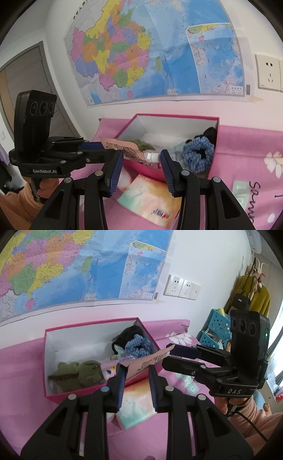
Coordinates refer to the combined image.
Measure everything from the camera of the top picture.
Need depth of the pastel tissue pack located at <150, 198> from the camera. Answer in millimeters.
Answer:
176 mm
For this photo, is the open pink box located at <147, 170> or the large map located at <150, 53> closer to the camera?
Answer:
the open pink box
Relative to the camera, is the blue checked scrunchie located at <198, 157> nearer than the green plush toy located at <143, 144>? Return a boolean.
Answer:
true
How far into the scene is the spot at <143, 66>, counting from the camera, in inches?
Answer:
12.6 in
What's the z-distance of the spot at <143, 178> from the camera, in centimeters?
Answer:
23.0 cm
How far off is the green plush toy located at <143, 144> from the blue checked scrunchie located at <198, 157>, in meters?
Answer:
0.143 m
